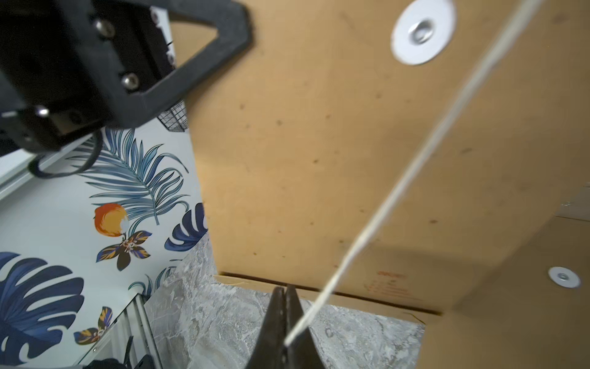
Range to the surface at (301,222)?
The camera is separated from the surface at (301,222) by 14.9cm.
Tell me which of the surface at (309,217) and the surface at (395,85) is more distant from the lens.
Of the surface at (309,217) and the surface at (395,85), the camera is farther from the surface at (309,217).
Who is nearer to the camera, the surface at (377,345) or the surface at (281,291)?
Of the surface at (377,345) and the surface at (281,291), the shallower in depth is the surface at (281,291).
In this picture, how far from the camera is the surface at (101,13)?
In this image, the depth of the surface at (101,13) is roughly 9.5cm.
How much distance separates the camera from the surface at (317,55)?
The camera is separated from the surface at (317,55) by 9.0cm.
If you stretched a string from the surface at (281,291) straight to the surface at (395,85), how long would it be?
The vector from the surface at (281,291) to the surface at (395,85) has a length of 9.7cm.
